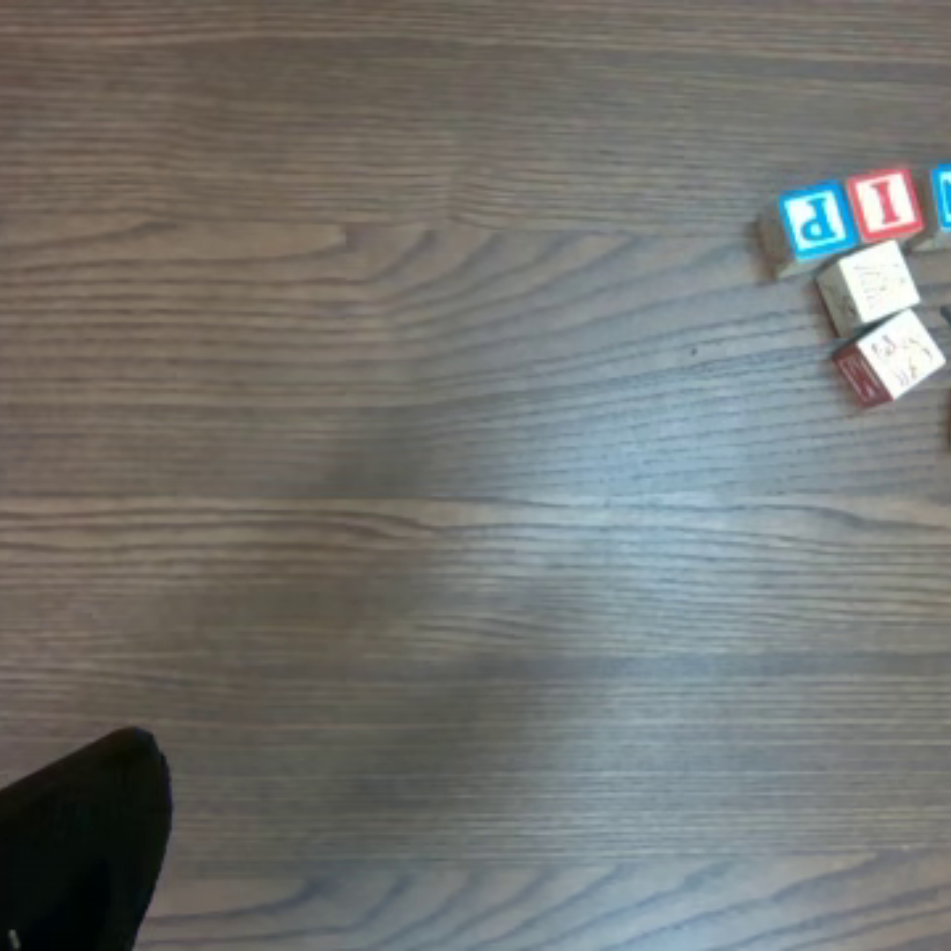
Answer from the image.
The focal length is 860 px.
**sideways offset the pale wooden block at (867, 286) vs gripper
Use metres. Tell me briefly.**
About 0.116 m to the right, I think.

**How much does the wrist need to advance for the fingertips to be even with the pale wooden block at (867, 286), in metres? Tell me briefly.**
Estimated 0.305 m.

